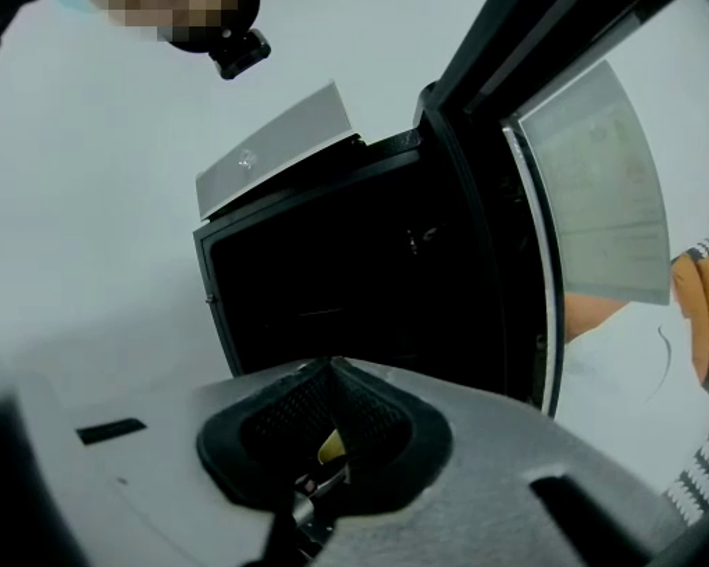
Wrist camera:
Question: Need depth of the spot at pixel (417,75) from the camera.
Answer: 40.9 cm

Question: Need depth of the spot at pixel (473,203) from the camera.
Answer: 12.1 cm

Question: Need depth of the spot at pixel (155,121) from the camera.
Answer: 39.2 cm

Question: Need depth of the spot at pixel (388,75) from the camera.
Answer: 42.8 cm

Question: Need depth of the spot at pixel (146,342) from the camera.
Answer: 38.2 cm

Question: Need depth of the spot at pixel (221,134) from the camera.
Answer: 54.9 cm

